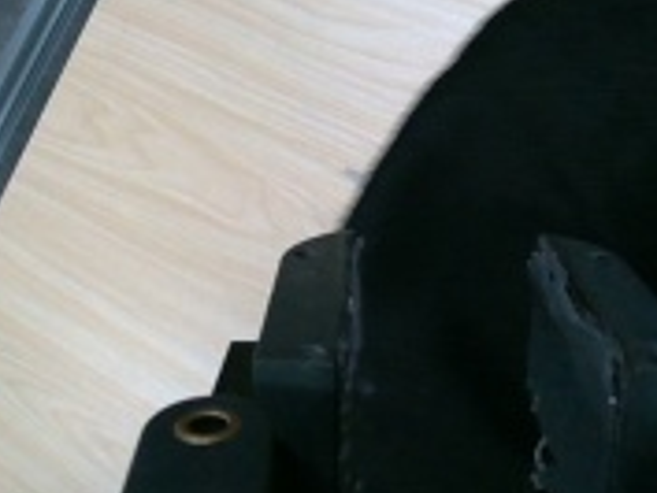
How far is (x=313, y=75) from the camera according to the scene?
48.8cm

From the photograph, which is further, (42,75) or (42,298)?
(42,75)

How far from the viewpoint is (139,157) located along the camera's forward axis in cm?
52.1

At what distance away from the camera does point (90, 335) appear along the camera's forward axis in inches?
20.25

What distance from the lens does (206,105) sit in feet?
1.68

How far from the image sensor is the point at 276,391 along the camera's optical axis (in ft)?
0.25

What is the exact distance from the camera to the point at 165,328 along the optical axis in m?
0.50

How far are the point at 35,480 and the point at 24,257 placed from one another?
14.2cm

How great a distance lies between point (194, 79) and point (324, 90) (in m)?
0.09

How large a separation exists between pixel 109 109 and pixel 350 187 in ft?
0.58

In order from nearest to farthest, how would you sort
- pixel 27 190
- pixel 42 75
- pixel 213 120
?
pixel 213 120, pixel 27 190, pixel 42 75

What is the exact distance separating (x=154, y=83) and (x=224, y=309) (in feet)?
0.52

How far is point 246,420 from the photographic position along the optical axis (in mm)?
74

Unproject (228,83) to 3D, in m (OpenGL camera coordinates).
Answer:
(-0.062, 0.102, -0.508)

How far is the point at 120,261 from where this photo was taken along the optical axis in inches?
20.27

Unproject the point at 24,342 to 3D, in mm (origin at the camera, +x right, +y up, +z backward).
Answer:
(-195, -62, -530)

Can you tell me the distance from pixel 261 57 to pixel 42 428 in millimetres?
270

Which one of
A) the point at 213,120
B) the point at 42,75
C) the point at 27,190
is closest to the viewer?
the point at 213,120

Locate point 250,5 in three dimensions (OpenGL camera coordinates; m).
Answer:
(-0.048, 0.152, -0.511)

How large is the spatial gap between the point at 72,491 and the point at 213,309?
0.471 ft

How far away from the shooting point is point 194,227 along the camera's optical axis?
0.50 metres
